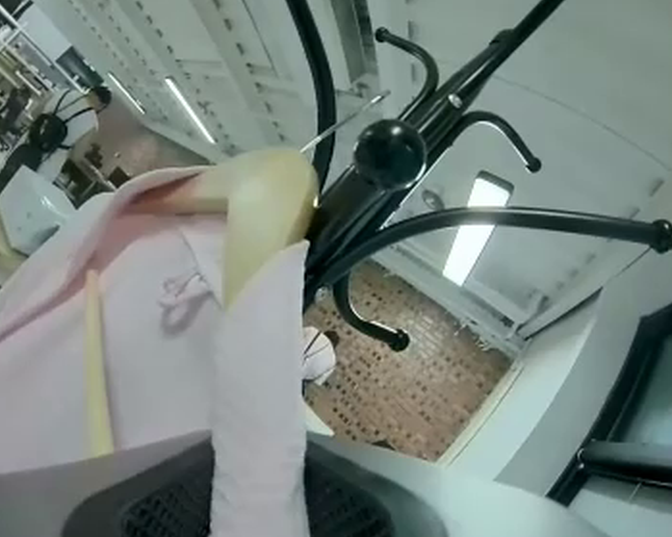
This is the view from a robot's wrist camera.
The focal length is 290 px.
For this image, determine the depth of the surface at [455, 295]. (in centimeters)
289.0 centimeters
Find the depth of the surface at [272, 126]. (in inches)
128.3 inches
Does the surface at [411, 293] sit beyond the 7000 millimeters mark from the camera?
no
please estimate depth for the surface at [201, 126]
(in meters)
3.584 meters
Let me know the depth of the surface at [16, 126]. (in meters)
2.755 meters
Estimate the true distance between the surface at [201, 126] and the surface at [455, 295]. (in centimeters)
384.8 centimeters
